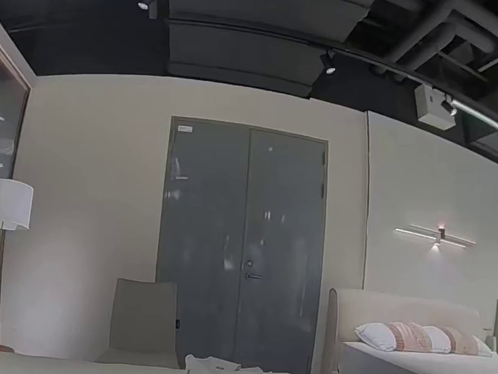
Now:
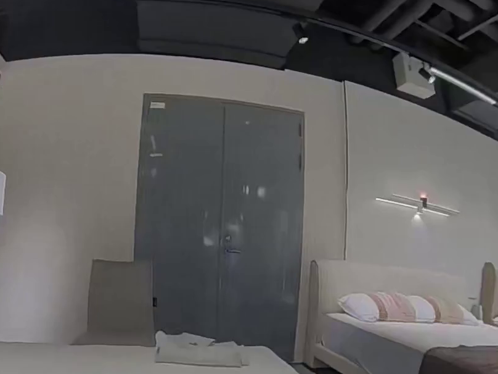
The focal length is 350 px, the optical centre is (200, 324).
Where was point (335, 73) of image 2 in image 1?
[359, 103]
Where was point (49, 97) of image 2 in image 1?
[78, 114]
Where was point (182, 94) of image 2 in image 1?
[209, 119]
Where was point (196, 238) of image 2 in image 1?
[217, 262]
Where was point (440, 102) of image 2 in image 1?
[461, 134]
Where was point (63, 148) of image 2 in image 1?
[90, 166]
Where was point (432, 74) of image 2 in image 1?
[453, 107]
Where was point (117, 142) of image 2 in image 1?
[144, 163]
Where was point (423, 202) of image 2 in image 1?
[441, 233]
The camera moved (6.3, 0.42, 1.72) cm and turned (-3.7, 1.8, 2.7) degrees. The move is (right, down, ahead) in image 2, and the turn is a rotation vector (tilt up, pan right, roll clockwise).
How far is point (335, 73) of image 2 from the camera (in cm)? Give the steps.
Same point in image 1: (359, 103)
Lens distortion: too large to triangulate
Depth: about 274.4 cm
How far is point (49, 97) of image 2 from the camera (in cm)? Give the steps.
Same point in image 1: (78, 114)
Lens distortion: too large to triangulate
Depth: about 247.5 cm
